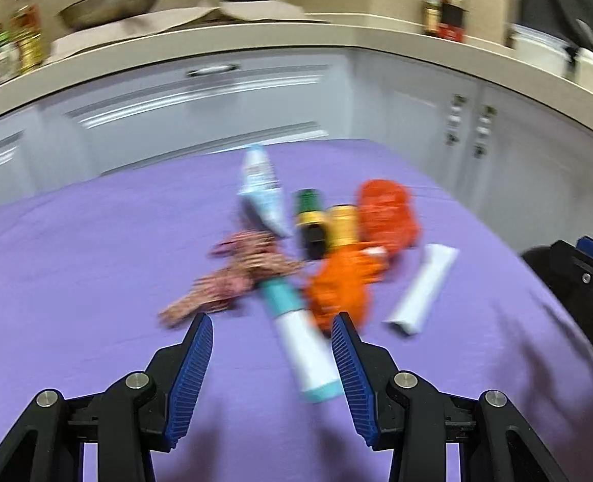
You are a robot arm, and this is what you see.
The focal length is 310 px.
Operator: What's the camera depth reading for the patterned wrapper @ 231,276? A rough figure will do.
Robot: 8 in.
Operator: What's the camera depth reading for the orange crumpled bag @ 341,286? A rough figure will do.
Robot: 7 in.
Operator: What's the camera depth reading for the purple tablecloth @ 43,322? A rough figure will do.
Robot: 7 in.
